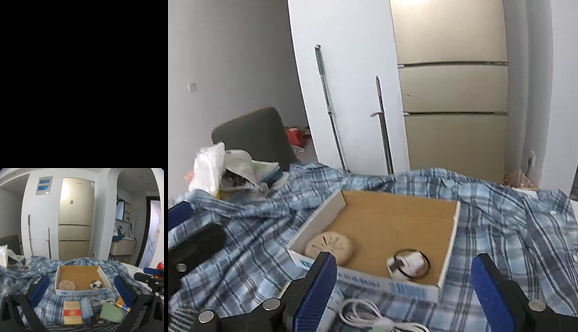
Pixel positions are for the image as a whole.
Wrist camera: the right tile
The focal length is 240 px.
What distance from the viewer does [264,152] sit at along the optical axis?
1015 mm

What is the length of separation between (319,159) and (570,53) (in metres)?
2.052

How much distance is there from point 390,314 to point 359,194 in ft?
0.845

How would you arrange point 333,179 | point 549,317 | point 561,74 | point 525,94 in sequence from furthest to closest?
1. point 525,94
2. point 561,74
3. point 333,179
4. point 549,317

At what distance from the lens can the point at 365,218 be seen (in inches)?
18.17

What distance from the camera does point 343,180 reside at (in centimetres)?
60.9

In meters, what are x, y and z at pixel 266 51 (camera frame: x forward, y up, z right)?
(2.872, 1.613, -1.510)

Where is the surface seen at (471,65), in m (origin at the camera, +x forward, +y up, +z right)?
(0.997, 0.479, 0.437)

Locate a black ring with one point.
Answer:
(408, 263)

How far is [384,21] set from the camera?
4.814 ft

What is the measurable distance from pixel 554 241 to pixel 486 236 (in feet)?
0.384

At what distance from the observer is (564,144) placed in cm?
103.9

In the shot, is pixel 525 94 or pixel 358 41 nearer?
pixel 525 94

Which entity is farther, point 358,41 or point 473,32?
point 358,41

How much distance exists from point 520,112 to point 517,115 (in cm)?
3.2

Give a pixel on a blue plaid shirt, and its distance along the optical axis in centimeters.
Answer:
(521, 230), 33.7 centimeters

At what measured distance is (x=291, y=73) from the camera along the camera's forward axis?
132.23 inches

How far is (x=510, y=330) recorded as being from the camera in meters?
0.056

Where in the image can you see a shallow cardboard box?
(449, 241)

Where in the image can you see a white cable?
(383,320)

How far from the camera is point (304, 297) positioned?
0.254 feet
